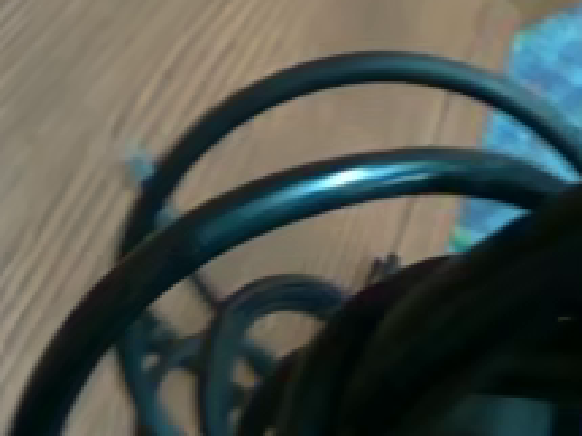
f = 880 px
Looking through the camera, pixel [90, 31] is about 508 mm away.
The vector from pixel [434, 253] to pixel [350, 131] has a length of 115 mm.
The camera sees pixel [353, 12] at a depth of 691 mm.
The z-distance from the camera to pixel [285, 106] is 604 mm.
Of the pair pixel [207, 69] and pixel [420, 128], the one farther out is pixel [420, 128].
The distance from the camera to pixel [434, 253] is 673 mm.
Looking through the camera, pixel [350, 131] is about 643 mm away.
